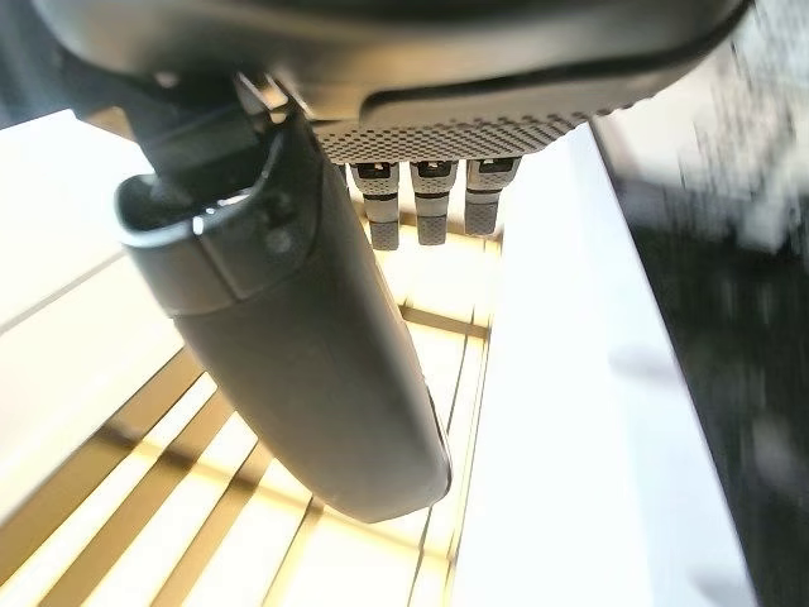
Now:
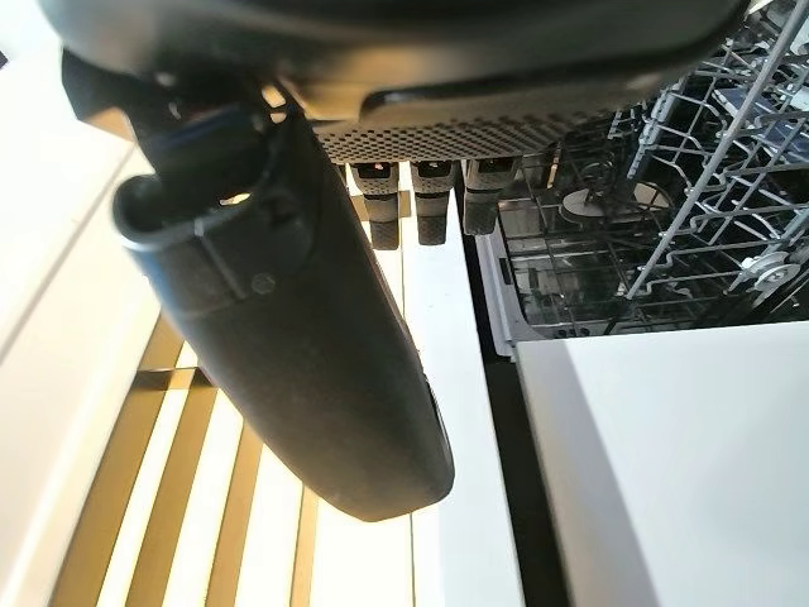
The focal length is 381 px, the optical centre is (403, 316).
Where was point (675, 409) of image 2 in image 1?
out of view
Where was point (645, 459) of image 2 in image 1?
out of view
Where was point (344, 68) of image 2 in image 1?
on the gripper
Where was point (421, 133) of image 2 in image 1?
on the gripper
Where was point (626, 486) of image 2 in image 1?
out of view
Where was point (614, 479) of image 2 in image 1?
out of view
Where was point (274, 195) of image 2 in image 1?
on the gripper
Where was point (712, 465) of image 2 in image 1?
out of view
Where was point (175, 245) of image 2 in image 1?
on the gripper
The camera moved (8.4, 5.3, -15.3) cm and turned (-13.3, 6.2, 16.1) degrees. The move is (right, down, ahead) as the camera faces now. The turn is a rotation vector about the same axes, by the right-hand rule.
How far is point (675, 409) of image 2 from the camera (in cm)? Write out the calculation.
In image 1: out of view, so can't triangulate
Depth by eye ≈ 27.6 cm
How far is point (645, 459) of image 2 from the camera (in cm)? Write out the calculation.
In image 1: out of view, so can't triangulate
Depth by eye ≈ 25.5 cm
